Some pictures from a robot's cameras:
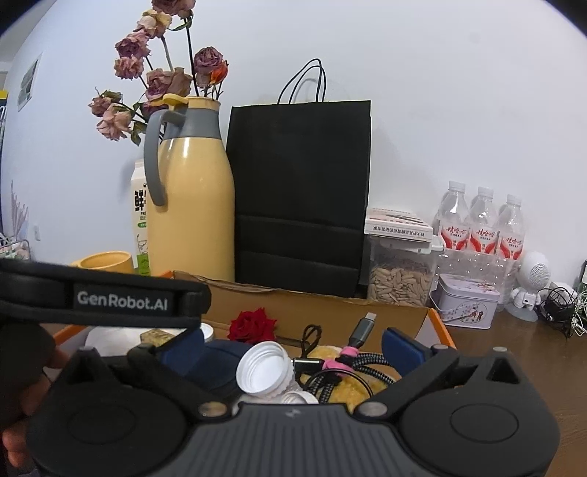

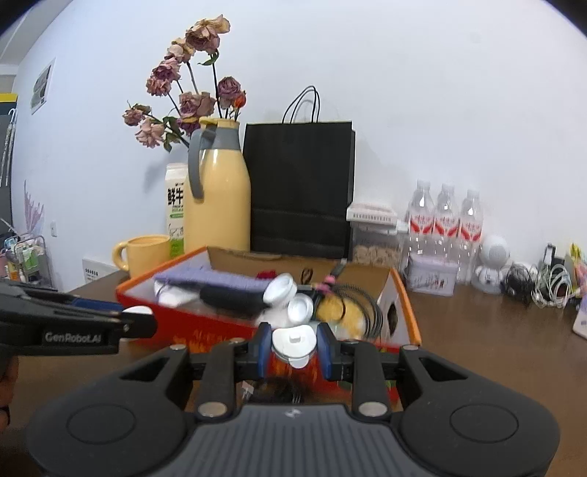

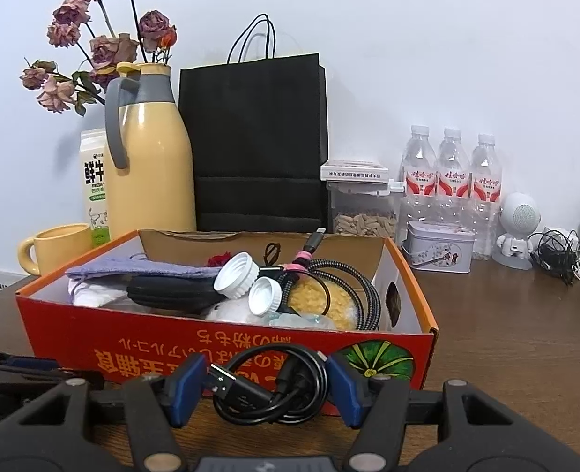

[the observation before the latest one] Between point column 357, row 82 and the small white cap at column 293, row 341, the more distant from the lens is point column 357, row 82.
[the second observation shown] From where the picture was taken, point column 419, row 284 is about 51 centimetres away.
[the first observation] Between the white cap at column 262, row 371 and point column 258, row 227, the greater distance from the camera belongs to point column 258, row 227.
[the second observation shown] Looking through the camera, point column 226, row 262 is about 48 centimetres away.
